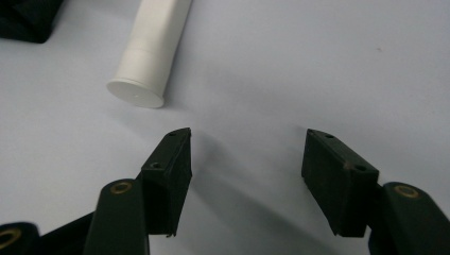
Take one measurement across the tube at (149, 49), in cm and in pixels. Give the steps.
Physical size ≈ 2.2 cm
Edges: (128, 43), (174, 56)
Apparent size = sqrt((174 - 128)^2 + (56 - 43)^2) = 48 px
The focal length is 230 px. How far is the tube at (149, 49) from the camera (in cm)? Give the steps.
Distance = focal length * physical size / apparent size = 230 * 2.2 / 48 = 10.5 cm
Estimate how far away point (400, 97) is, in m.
0.117
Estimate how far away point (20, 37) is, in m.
0.134
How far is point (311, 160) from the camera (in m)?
0.087
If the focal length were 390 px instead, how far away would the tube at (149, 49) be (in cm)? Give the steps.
Distance = focal length * physical size / apparent size = 390 * 2.2 / 48 = 17.9 cm
